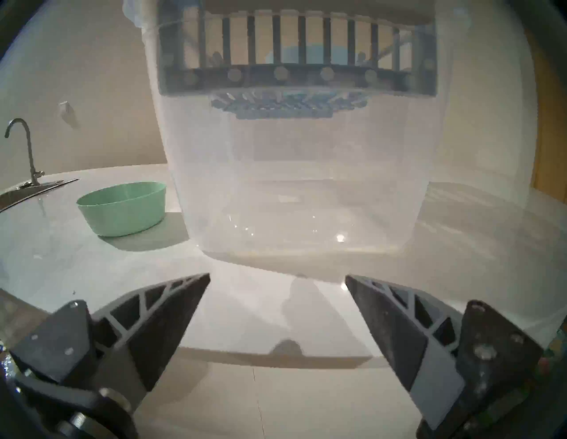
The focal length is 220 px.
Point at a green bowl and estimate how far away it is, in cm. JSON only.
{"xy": [123, 207], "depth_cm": 22.8}
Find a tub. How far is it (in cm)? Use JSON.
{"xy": [301, 184], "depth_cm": 18.0}
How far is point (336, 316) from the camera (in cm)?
13.8
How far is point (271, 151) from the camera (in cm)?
16.7
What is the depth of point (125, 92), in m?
1.03
